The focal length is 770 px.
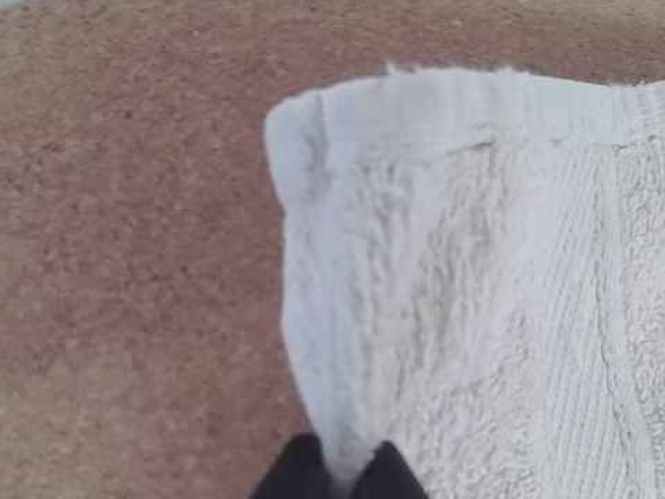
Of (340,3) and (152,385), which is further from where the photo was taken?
(340,3)

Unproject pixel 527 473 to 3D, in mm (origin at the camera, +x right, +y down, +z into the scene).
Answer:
(34, 39, 127)

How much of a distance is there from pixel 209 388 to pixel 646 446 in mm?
82

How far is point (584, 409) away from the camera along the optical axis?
0.131 m

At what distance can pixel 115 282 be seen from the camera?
0.127m

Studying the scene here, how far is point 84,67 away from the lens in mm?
134

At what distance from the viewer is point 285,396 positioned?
13.1 centimetres

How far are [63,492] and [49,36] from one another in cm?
8.4

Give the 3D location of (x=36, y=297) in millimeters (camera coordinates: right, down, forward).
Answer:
(-51, 8, 124)

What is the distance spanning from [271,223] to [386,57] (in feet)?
0.136

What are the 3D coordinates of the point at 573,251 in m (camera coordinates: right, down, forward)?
(0.044, 0.000, 0.135)

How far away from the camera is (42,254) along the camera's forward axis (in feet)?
0.412

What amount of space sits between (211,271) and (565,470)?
7.2cm

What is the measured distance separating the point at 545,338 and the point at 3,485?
9.9 centimetres

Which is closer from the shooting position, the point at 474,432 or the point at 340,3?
the point at 474,432

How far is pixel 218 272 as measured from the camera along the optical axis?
0.132 m

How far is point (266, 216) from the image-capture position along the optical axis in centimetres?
13.6

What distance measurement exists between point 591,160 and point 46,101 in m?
0.103

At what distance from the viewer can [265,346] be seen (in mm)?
131

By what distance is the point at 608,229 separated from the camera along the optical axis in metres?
0.138
